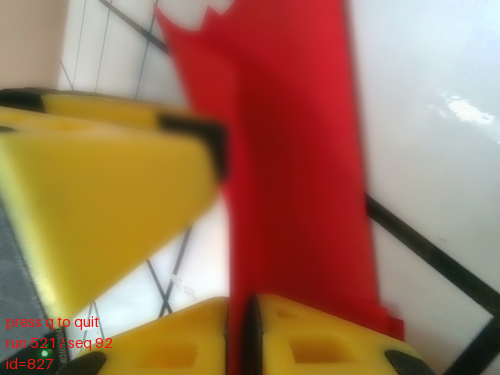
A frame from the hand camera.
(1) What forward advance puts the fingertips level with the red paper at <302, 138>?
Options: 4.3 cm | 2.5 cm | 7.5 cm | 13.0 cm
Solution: 2.5 cm
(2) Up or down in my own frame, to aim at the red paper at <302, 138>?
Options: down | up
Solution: up
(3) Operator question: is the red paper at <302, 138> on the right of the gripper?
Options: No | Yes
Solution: Yes
